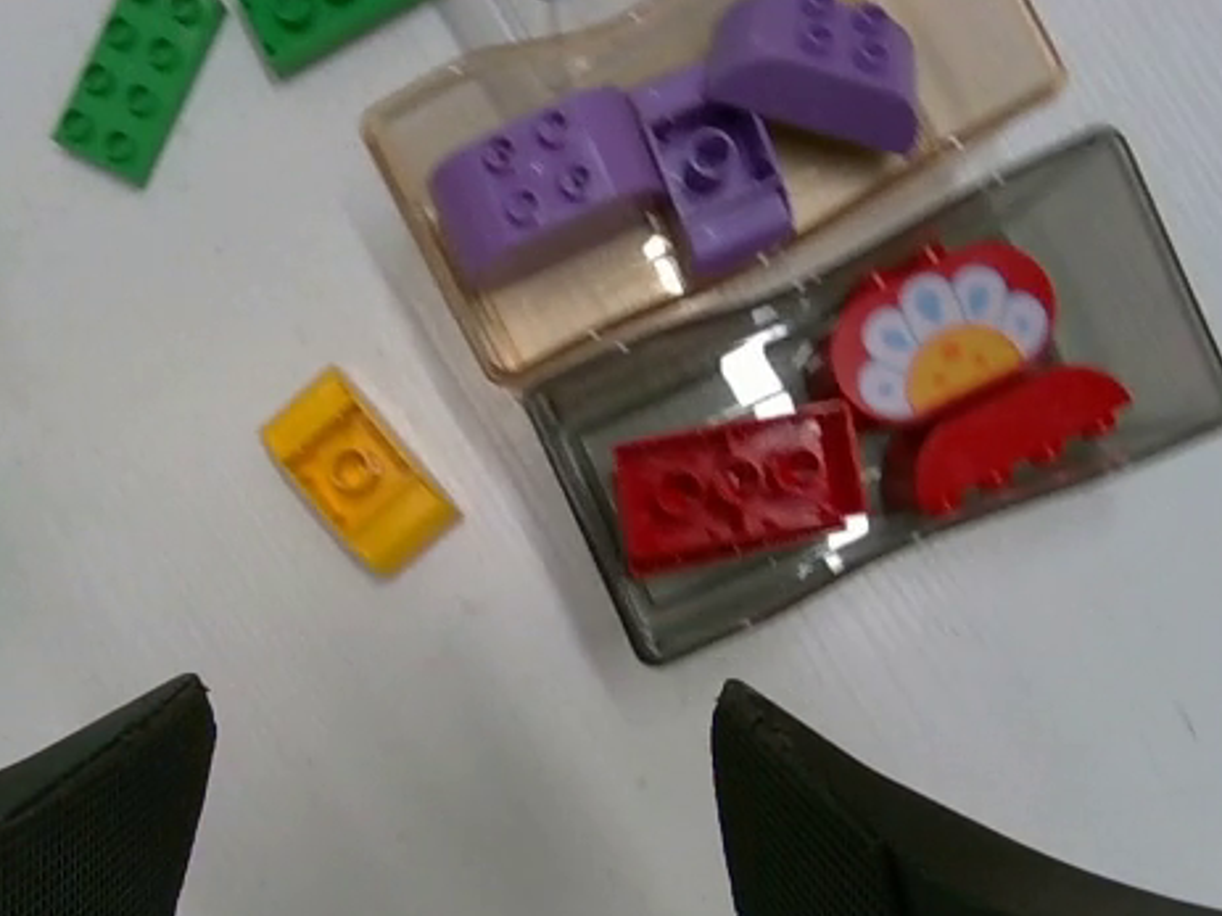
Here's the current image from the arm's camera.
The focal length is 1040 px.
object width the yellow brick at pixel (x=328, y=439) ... 3.3 cm.
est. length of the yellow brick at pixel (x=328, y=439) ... 6.0 cm.
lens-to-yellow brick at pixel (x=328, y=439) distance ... 31.9 cm.
